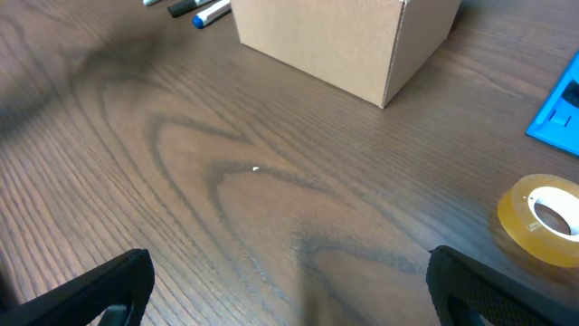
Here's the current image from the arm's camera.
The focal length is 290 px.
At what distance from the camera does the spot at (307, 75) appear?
307 mm.
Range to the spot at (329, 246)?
204 mm.
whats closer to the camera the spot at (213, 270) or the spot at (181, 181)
The spot at (213, 270).
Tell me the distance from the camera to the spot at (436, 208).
211 mm.
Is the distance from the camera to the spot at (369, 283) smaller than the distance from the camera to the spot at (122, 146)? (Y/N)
Y.
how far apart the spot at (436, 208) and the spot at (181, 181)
202 mm.
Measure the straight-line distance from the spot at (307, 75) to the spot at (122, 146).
196 mm.
